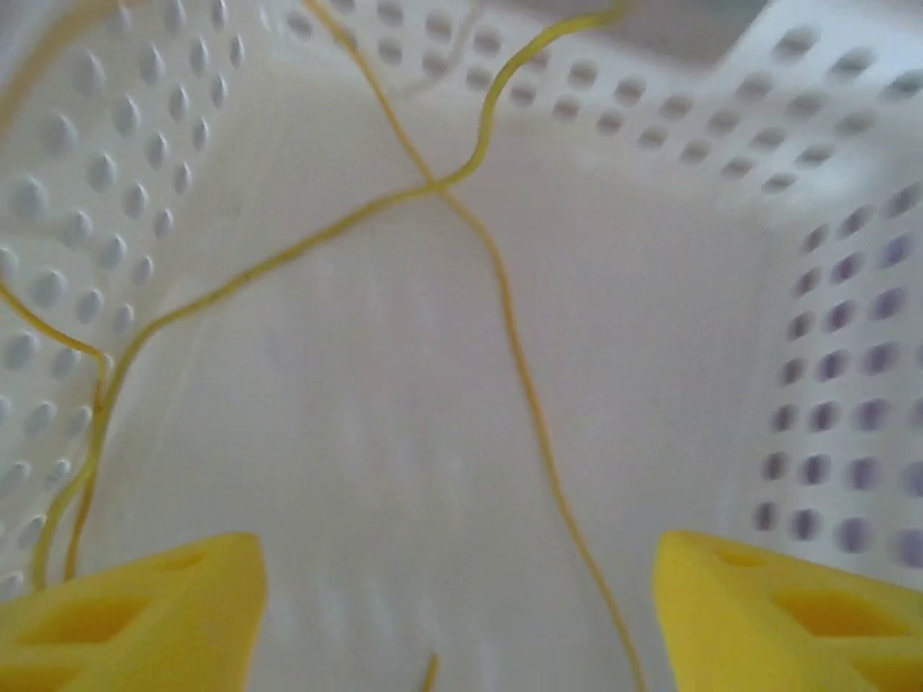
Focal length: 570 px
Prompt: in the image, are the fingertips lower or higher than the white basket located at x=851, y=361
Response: Lower.

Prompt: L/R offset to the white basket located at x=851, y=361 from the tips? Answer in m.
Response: Right 0.106m.

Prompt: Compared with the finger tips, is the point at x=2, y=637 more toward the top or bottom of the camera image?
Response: Bottom.

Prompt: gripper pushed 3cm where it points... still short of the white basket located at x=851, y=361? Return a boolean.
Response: True

